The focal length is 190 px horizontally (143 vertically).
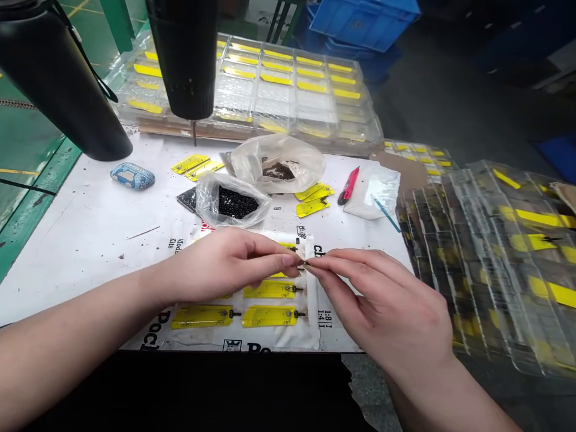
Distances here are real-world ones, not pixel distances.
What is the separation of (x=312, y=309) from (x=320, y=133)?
0.425 meters

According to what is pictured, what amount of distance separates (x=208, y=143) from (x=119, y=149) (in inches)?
6.36

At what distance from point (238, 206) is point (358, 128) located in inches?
15.41

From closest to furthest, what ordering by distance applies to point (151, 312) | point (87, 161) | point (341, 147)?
point (151, 312) < point (87, 161) < point (341, 147)

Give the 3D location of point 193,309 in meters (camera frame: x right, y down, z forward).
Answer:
(-0.124, 0.165, 0.228)

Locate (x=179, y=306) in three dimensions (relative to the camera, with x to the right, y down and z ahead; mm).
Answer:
(-140, 160, 223)

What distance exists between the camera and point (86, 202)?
0.215 meters

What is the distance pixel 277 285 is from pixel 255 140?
1.021 feet

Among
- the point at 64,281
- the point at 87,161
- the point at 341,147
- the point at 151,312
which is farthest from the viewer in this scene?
the point at 341,147

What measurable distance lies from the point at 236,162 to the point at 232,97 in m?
0.212

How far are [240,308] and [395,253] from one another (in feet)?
0.981

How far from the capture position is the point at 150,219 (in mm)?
248

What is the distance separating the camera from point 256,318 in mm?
259

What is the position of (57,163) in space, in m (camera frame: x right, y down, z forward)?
(-0.383, -0.119, 0.221)

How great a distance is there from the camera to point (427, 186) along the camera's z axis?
0.534 metres

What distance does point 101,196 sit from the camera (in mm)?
228

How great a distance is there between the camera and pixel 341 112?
19.72 inches

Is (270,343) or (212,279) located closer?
(212,279)

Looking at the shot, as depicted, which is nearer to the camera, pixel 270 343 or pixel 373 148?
pixel 270 343

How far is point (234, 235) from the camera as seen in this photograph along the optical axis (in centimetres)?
17.7

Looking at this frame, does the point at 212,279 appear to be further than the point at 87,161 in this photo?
No

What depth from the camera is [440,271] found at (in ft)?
1.584

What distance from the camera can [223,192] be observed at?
12.28 inches
